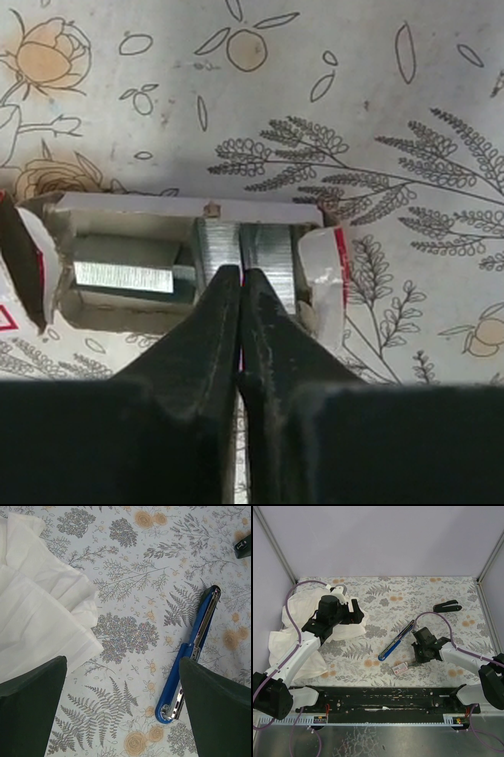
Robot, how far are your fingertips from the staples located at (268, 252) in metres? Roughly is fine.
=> 0.01
